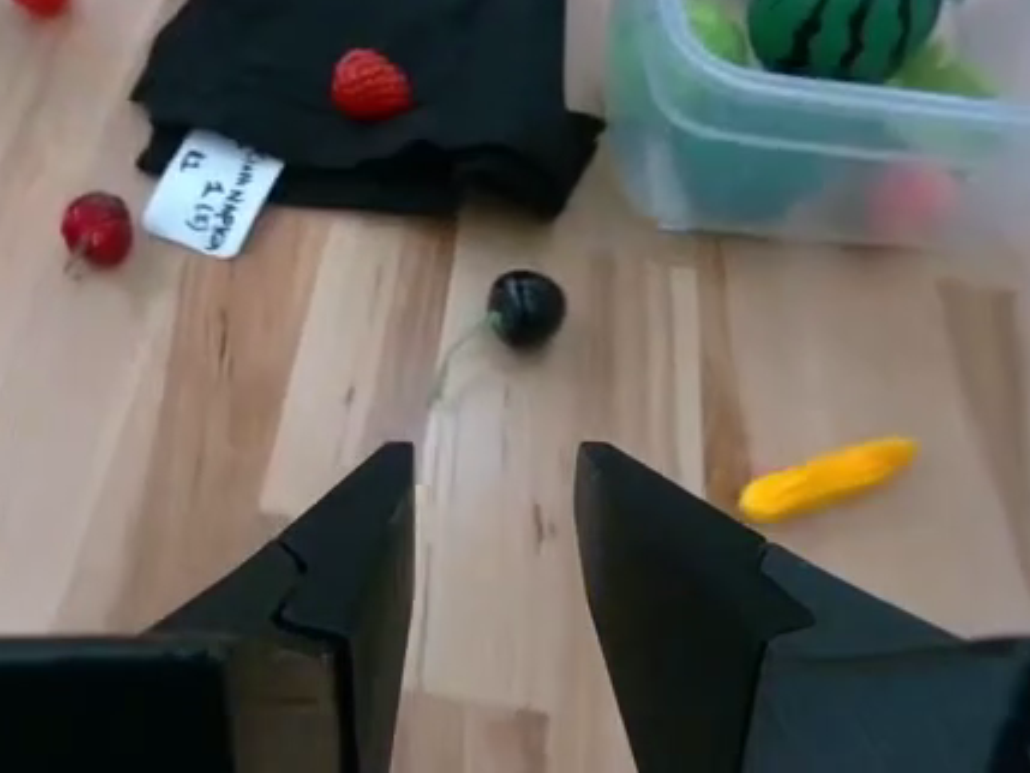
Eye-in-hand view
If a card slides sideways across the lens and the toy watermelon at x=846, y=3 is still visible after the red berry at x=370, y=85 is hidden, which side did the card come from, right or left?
Left

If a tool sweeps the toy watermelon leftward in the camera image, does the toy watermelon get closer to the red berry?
Yes

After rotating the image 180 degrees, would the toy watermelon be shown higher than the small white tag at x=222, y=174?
No

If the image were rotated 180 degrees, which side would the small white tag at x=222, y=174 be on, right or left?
Right

